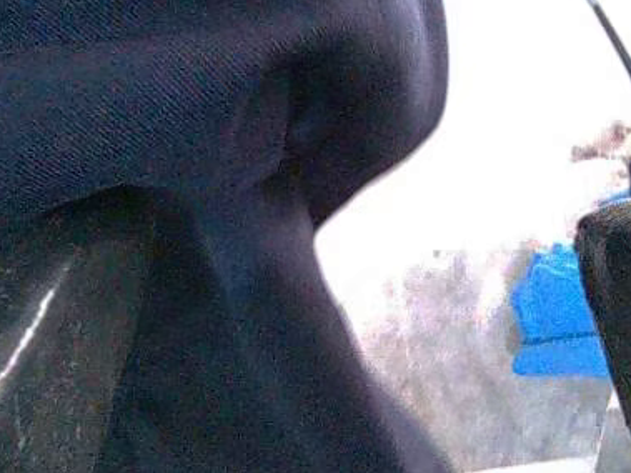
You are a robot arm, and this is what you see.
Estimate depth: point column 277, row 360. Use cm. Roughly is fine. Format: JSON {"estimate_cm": 13}
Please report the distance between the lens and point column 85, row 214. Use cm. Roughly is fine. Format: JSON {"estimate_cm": 8}
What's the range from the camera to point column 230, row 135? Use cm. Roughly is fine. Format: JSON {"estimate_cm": 8}
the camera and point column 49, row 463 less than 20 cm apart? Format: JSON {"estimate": true}
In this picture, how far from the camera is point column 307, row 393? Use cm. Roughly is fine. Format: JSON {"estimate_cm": 13}
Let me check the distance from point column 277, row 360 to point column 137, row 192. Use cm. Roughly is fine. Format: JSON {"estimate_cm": 5}
